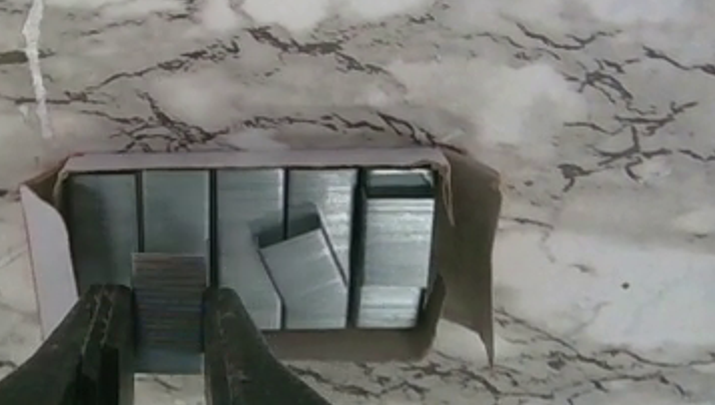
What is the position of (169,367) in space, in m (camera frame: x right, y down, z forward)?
(-0.034, 0.030, 0.155)

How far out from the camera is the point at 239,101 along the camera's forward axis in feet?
0.511

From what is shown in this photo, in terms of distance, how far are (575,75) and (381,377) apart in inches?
2.87

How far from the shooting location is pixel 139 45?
14.8 cm

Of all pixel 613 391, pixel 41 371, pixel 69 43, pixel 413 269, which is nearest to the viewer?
pixel 41 371

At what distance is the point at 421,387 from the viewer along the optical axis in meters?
0.191

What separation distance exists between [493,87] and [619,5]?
0.025 m

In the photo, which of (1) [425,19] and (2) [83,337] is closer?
(2) [83,337]

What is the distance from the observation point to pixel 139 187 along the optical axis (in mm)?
151

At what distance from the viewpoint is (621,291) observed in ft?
0.613

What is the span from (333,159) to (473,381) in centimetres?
6.4

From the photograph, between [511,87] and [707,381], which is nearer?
[511,87]

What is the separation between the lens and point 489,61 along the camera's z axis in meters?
0.160

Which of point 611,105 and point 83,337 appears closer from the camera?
point 83,337

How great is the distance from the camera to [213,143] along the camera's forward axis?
6.24 inches

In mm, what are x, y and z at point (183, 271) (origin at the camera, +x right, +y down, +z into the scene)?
(-31, 12, 153)

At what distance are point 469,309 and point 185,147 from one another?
0.064 meters

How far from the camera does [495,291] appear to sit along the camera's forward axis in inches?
7.19

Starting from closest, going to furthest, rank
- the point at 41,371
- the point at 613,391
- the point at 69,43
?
the point at 41,371
the point at 69,43
the point at 613,391

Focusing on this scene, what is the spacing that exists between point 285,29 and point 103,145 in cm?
3.9

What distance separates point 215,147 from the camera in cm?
15.9

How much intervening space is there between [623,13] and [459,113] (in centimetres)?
3.2

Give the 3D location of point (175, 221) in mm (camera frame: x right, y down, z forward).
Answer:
(-33, 3, 156)
